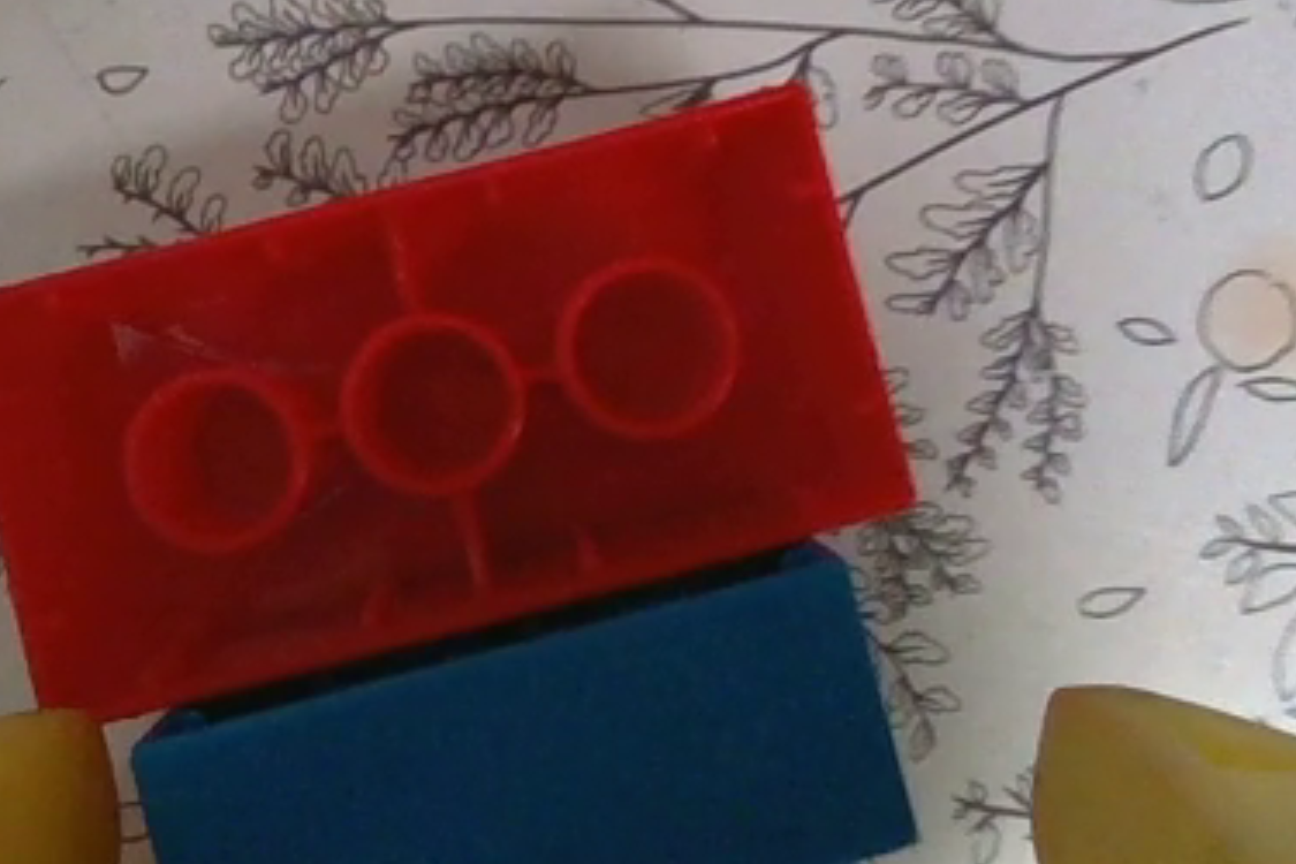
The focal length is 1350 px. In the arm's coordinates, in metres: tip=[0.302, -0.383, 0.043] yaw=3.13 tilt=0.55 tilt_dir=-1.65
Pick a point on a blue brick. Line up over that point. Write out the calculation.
Blue brick: at (509, 800)
Going straight down, the gripper lands at: (573, 767)
Offset right in the image: about -0.005 m
Offset up in the image: about 0.001 m
Image right, in the arm's axes = (cos(yaw), sin(yaw)) = (cos(3.13), sin(3.13)) = (-1.000, 0.012)
Image up, in the arm's axes = (-sin(yaw), cos(yaw)) = (-0.012, -1.000)
Move = offset right * image right + offset up * image up = -0.005 * (-1.000, 0.012) + 0.001 * (-0.012, -1.000) = (0.005, -0.001) m
Goal = tip + move = (0.302, -0.383) + (0.005, -0.001) = (0.307, -0.384) m
Length of the move = sqrt(0.005^2 + (-0.001)^2) = 0.005 m
Lined up before moving (within 0.02 m)? 0.005 < 0.02, so yes
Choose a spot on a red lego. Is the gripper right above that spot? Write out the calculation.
Red lego: at (461, 402)
Going straight down, the gripper lands at: (573, 767)
Offset right in the image: about -0.007 m
Offset up in the image: about 0.026 m
Image right, in the arm's axes = (cos(yaw), sin(yaw)) = (cos(3.13), sin(3.13)) = (-1.000, 0.012)
Image up, in the arm's axes = (-sin(yaw), cos(yaw)) = (-0.012, -1.000)
Move = offset right * image right + offset up * image up = -0.007 * (-1.000, 0.012) + 0.026 * (-0.012, -1.000) = (0.007, -0.026) m
Goal = tip + move = (0.302, -0.383) + (0.007, -0.026) = (0.309, -0.409) m
Length of the move = sqrt(0.007^2 + (-0.026)^2) = 0.027 m
Lined up (within 0.02 m)? 0.027 >= 0.02, so no
